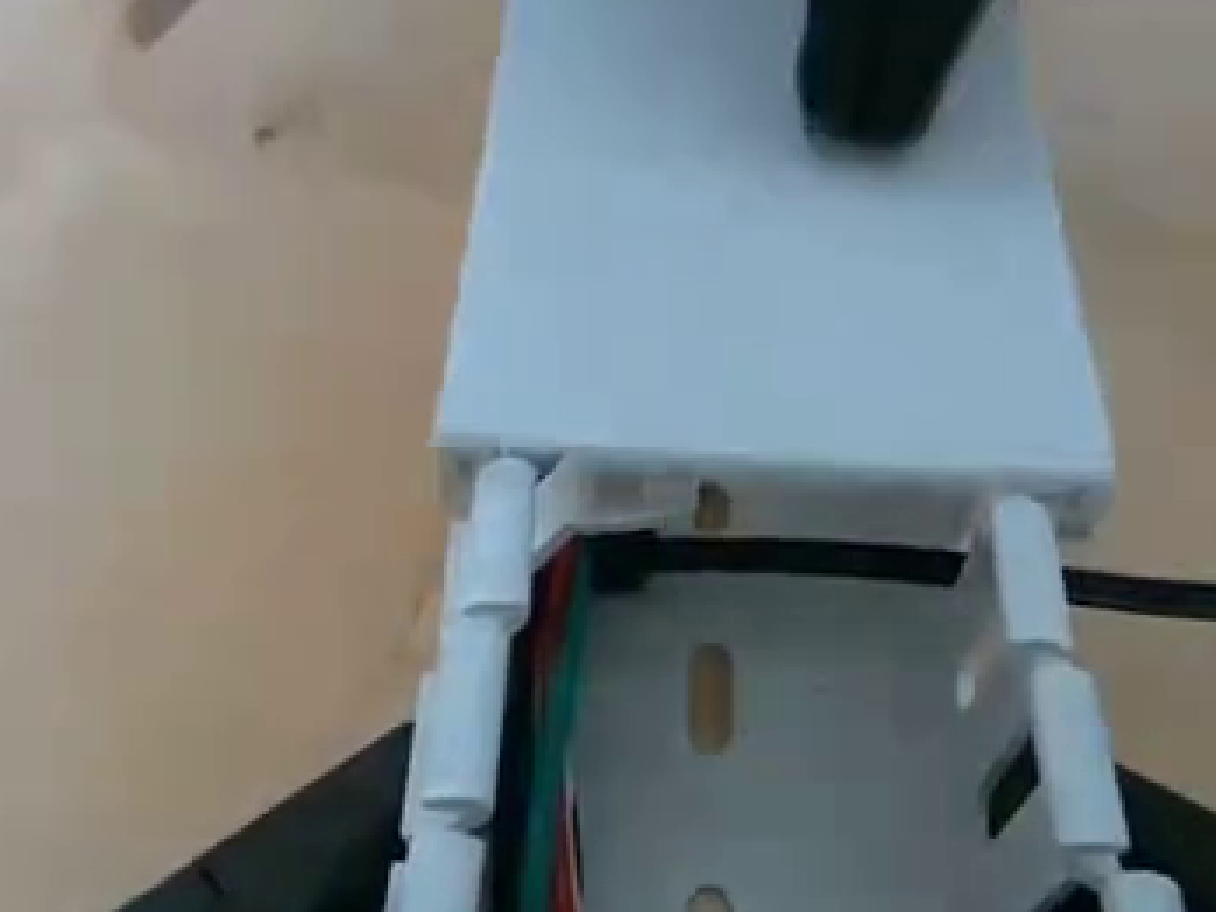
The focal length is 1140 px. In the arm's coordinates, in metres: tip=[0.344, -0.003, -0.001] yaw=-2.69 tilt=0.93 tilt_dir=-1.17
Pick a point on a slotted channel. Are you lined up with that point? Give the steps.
Slotted channel: at (805, 822)
Spot straight below the gripper: (720, 796)
Error right in the picture ≈ 0.008 m
Error up in the picture ≈ -0.002 m
Picture right, in the arm's axes = (cos(yaw), sin(yaw)) = (cos(-2.69), sin(-2.69)) = (-0.900, -0.436)
Picture up, in the arm's axes = (-sin(yaw), cos(yaw)) = (0.436, -0.900)
Move = error right * picture right + error up * picture up = 0.008 * (-0.900, -0.436) + (-0.002) * (0.436, -0.900) = (-0.008, -0.002) m
Target = tip + move = (0.344, -0.003) + (-0.008, -0.002) = (0.336, -0.005) m
Distance to move = sqrt((-0.008)^2 + (-0.002)^2) = 0.008 m
Lined up (within 0.02 m)? 0.008 < 0.02, so yes
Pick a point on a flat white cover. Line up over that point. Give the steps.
Flat white cover: at (770, 277)
Spot straight below the gripper: (720, 796)
Error right in the picture ≈ 0.000 m
Error up in the picture ≈ 0.032 m
Picture right, in the arm's axes = (cos(yaw), sin(yaw)) = (cos(-2.69), sin(-2.69)) = (-0.900, -0.436)
Picture up, in the arm's axes = (-sin(yaw), cos(yaw)) = (0.436, -0.900)
Move = error right * picture right + error up * picture up = 0.000 * (-0.900, -0.436) + 0.032 * (0.436, -0.900) = (0.014, -0.029) m
Target = tip + move = (0.344, -0.003) + (0.014, -0.029) = (0.358, -0.032) m
Distance to move = sqrt(0.014^2 + (-0.029)^2) = 0.032 m
Lined up already (within 0.02 m)? 0.032 >= 0.02, so no
